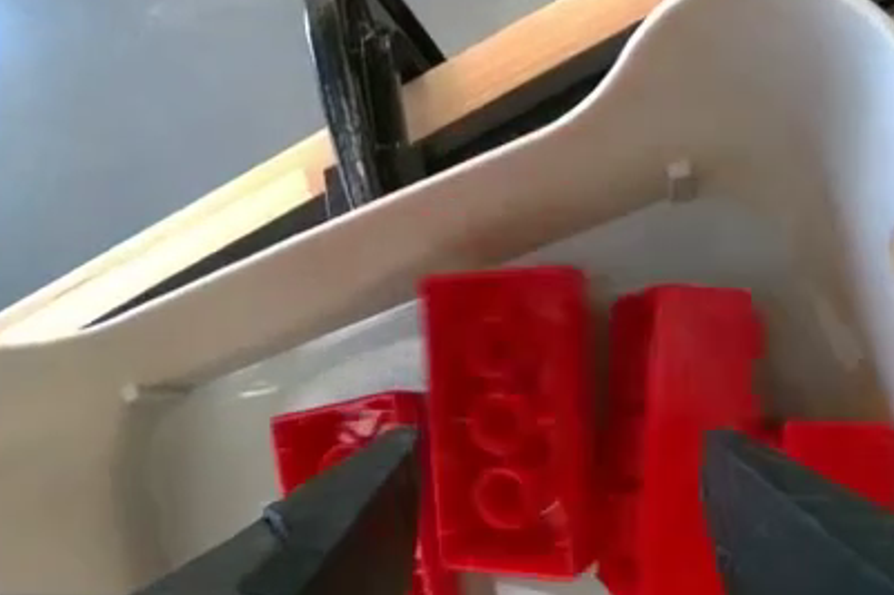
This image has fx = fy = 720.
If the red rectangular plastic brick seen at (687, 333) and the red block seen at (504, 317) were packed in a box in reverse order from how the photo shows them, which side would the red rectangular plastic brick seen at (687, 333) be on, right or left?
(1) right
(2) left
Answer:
2
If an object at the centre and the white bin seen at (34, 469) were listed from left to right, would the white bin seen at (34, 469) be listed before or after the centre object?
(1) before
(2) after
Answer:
1
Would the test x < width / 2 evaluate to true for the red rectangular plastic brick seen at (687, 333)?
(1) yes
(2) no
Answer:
2
